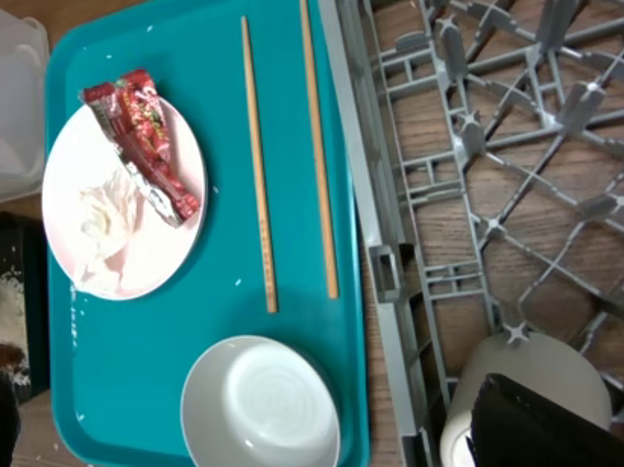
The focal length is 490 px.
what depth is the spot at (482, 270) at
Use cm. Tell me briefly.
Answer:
The distance between the lens and the spot at (482, 270) is 32.7 cm.
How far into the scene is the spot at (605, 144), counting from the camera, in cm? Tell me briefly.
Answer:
From where the picture was taken, the spot at (605, 144) is about 30.4 cm away.
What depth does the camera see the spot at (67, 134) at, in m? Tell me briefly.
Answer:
From the viewpoint of this photo, the spot at (67, 134) is 0.437 m away.
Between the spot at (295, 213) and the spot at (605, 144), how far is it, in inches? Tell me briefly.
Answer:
distance from the spot at (605, 144) to the spot at (295, 213) is roughly 7.8 in
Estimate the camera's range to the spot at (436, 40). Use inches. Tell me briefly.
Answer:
Measured from the camera, the spot at (436, 40) is 13.4 in away.
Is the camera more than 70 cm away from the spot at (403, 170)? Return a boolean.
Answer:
false
